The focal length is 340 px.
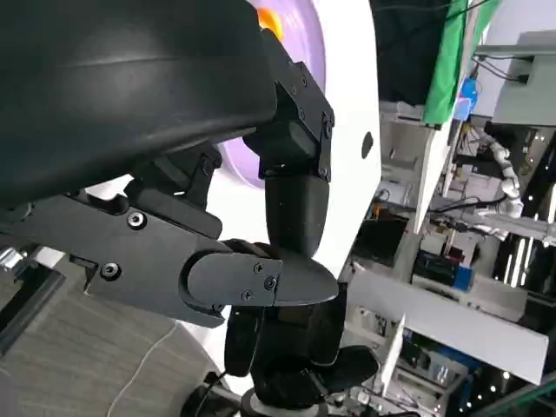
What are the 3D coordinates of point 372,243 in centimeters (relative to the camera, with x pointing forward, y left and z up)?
(283.1, -74.0, -28.1)

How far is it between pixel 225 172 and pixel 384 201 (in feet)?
8.17

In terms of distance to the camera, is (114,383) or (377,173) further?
(114,383)

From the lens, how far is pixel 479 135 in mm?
2217

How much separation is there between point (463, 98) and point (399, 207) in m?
1.43

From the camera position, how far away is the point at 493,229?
2.37 m

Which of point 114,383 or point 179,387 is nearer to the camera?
point 114,383

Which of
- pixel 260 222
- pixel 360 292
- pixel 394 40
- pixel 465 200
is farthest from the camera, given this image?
pixel 360 292

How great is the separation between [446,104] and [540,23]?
1336 millimetres

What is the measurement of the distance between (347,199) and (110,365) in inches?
42.64

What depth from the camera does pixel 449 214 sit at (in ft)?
8.17

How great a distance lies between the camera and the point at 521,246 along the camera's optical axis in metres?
3.80

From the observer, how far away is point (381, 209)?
282.0 centimetres

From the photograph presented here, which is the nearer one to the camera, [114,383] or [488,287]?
[114,383]

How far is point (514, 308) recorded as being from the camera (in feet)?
12.55

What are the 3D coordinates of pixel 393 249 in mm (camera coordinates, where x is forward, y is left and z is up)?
(2726, -886, -320)

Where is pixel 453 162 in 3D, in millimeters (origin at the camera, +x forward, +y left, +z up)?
(2552, -1284, 353)

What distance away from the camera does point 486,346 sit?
2553mm

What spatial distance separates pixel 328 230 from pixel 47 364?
3.182 feet

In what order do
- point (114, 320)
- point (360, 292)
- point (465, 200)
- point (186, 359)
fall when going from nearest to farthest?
point (114, 320)
point (186, 359)
point (465, 200)
point (360, 292)

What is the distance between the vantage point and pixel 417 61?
0.89 meters

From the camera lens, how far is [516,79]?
1.29 metres

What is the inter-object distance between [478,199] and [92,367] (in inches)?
95.58
